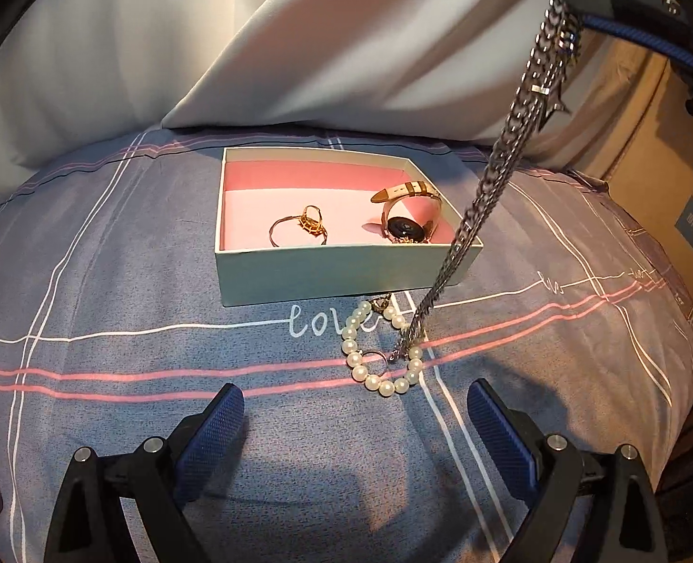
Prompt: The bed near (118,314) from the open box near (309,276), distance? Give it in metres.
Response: 0.143 metres

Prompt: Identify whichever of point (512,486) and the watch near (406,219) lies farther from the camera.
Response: the watch near (406,219)

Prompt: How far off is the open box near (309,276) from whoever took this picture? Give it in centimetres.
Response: 18.7 centimetres

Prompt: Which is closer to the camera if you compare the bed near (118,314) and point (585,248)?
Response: the bed near (118,314)

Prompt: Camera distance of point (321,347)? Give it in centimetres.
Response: 18.1 centimetres

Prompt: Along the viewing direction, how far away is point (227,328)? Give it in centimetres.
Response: 17.3 centimetres

